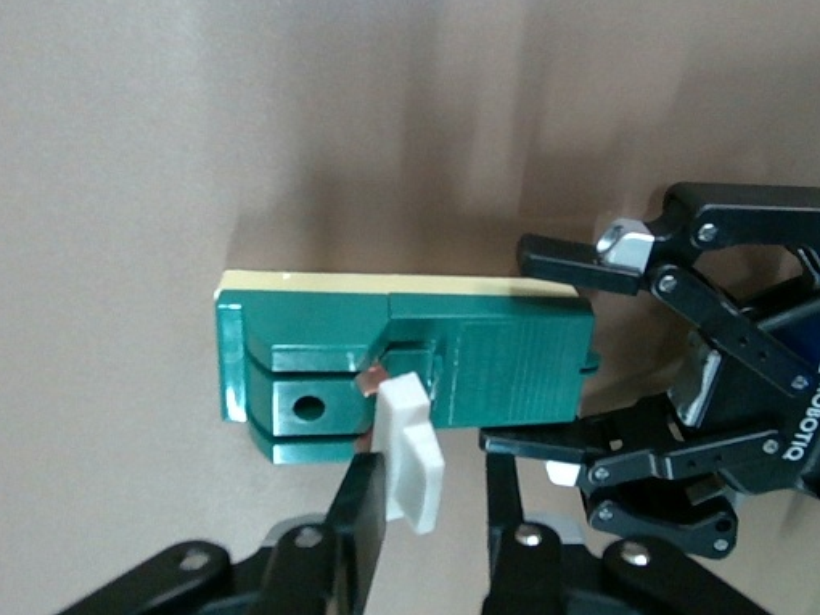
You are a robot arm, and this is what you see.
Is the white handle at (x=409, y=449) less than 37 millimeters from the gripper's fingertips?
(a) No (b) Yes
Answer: b
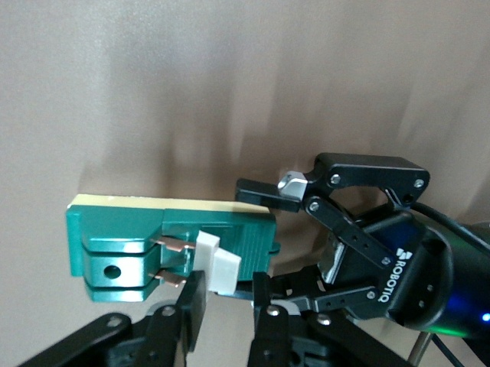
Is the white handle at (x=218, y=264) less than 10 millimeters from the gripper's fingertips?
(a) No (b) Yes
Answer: a
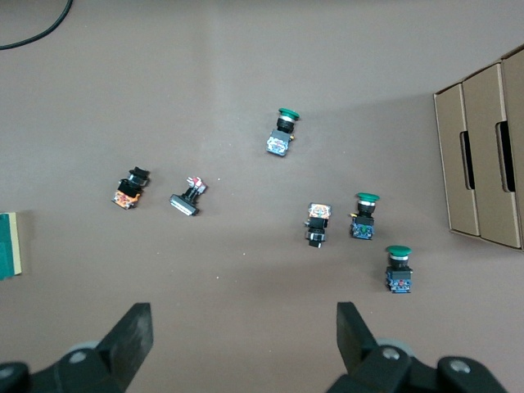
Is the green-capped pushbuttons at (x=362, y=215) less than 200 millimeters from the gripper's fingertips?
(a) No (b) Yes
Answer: a
